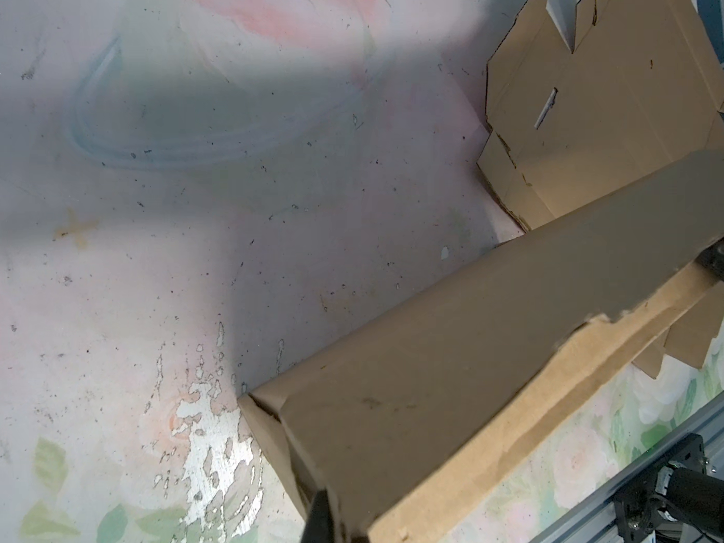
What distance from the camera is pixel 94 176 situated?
211 millimetres

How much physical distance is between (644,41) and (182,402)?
2.173 feet

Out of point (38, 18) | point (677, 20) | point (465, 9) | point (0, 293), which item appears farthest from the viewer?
point (677, 20)

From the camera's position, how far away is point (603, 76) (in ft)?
1.529

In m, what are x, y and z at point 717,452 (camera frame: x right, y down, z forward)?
(0.549, 0.264, 0.575)

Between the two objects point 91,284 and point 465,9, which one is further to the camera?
point 465,9

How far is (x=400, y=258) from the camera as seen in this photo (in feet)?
1.037

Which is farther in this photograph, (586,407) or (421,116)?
(586,407)

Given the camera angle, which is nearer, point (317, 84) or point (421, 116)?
point (317, 84)

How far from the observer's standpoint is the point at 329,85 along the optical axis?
0.967 ft

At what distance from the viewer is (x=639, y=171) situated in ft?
1.624

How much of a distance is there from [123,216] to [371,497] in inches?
8.86

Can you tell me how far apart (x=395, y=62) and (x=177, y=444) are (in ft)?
1.107

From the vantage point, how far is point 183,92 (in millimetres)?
241

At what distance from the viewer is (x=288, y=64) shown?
279mm

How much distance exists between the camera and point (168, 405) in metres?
0.220

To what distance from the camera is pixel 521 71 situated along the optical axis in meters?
0.396

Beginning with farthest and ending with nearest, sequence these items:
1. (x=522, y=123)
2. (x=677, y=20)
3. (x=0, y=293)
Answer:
(x=677, y=20)
(x=522, y=123)
(x=0, y=293)

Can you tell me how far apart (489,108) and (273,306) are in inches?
10.72

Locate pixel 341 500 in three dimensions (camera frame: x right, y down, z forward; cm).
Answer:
(-0.5, 5.1, 7.9)

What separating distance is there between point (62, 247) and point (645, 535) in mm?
699

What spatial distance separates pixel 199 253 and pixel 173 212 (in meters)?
0.030

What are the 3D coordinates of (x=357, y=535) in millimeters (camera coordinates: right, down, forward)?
(-1, 53, 70)
